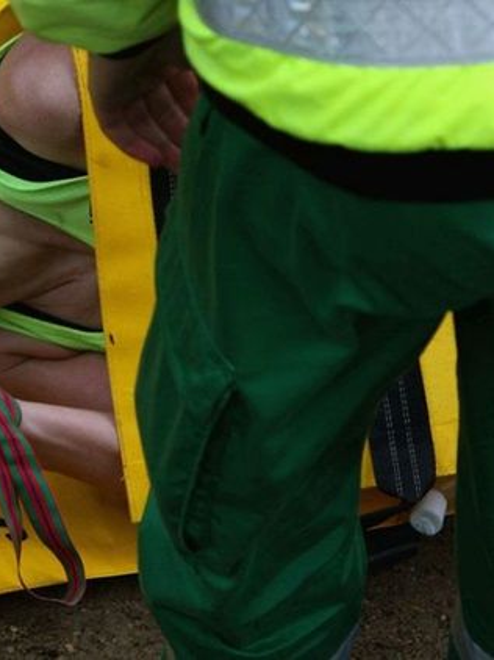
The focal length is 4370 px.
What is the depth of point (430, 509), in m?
3.273
